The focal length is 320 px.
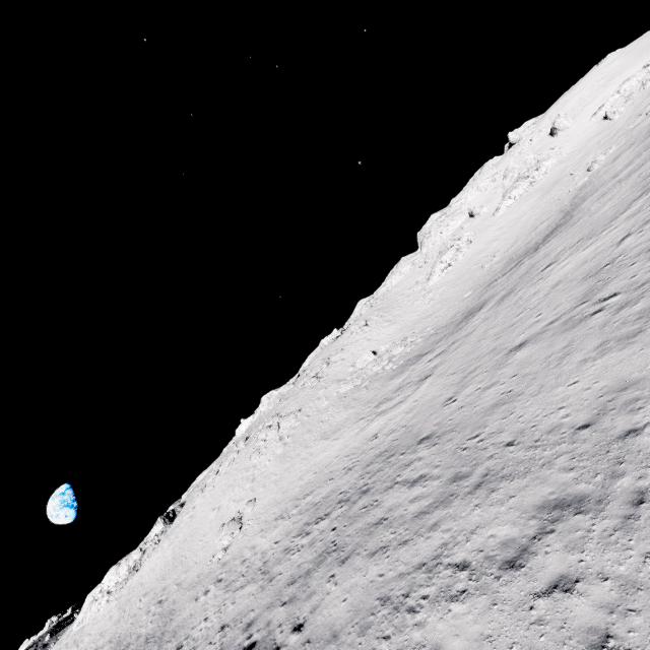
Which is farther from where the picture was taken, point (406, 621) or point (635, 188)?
point (635, 188)

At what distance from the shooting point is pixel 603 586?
5715 millimetres

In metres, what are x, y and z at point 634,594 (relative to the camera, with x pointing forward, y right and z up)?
(5.34, 5.08, -4.43)

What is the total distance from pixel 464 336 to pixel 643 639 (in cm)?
2100

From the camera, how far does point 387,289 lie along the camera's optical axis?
65312mm

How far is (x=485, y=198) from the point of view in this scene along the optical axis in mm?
60344

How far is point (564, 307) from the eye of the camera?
16.1 metres

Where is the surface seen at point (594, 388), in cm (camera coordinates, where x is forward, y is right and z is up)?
(1007, 836, -197)

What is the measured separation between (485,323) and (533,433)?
14.2 metres

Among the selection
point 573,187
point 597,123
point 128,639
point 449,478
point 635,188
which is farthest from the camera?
point 597,123

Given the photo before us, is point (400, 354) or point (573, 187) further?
point (573, 187)

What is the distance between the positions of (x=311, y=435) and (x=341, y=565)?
1988 centimetres

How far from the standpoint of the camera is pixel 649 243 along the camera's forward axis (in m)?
14.9

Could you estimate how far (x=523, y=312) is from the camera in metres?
19.4

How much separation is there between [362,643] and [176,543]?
34476mm

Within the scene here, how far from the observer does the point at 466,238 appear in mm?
50375

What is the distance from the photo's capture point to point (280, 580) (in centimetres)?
1512

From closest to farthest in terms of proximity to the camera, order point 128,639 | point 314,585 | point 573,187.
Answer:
point 314,585, point 128,639, point 573,187

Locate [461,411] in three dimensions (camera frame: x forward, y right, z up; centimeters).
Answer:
(1504, 632, -402)

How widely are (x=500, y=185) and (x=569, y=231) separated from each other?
3963cm

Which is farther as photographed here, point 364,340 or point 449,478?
point 364,340

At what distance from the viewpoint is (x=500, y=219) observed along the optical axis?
49.2 m

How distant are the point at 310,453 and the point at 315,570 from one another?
15.9m
